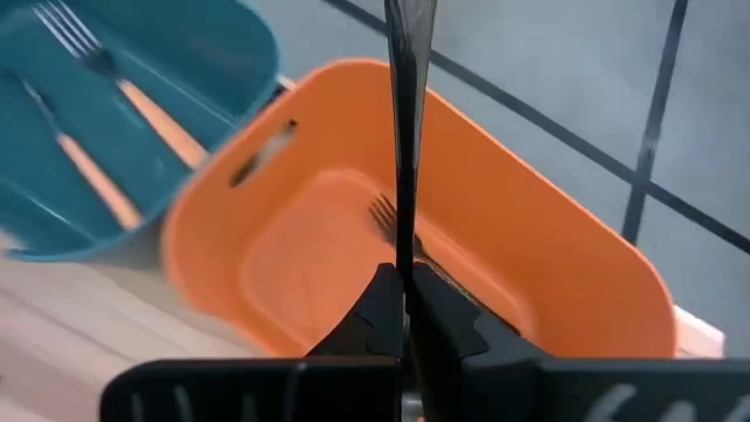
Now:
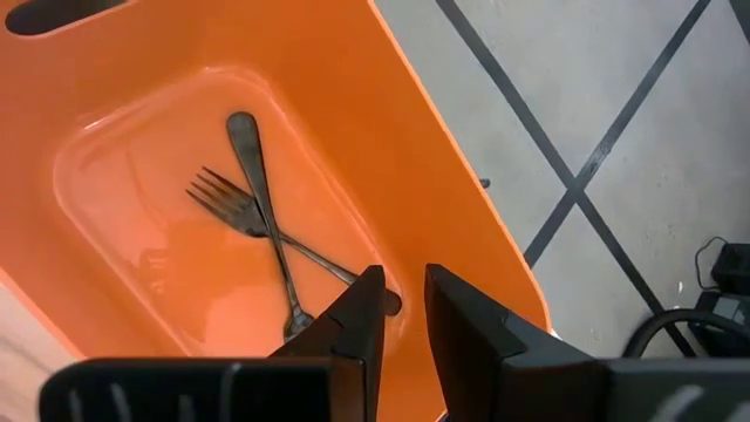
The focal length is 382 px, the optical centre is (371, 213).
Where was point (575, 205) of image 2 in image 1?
[647, 196]
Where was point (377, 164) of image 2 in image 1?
[468, 201]
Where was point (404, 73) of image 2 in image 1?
[473, 126]
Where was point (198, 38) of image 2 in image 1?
[314, 156]
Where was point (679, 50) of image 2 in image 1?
[687, 21]
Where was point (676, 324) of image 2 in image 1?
out of view
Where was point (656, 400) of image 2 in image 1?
on the gripper
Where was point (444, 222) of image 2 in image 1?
[539, 226]
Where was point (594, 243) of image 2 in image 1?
[687, 229]
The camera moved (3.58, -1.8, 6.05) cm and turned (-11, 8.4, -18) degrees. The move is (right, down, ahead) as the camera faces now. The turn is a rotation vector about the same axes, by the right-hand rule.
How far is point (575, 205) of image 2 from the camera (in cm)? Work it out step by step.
In image 1: (647, 196)
Lens distortion: small
Without the rotation = (647, 196) rotated by (11, -8.4, 18) degrees = (575, 199)
Shift in y = 199 − 205 = -6 px, too small to triangulate
Depth ≈ 164.7 cm
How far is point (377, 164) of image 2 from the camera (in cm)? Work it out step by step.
In image 1: (468, 201)
Lens distortion: small
Without the rotation = (468, 201) rotated by (11, -8.4, 18) degrees = (422, 151)
Shift in x = 422 − 377 = 45 px
Pixels from centre = 422 − 371 = 51 px
Depth = (focal length × move right − pixels from centre × move ahead) ÷ shift = (382 × 3.58 − 51 × 6.05) ÷ 45 = (1367.56 − 308.55) ÷ 45 = 1059.01 ÷ 45 = 23.5 cm
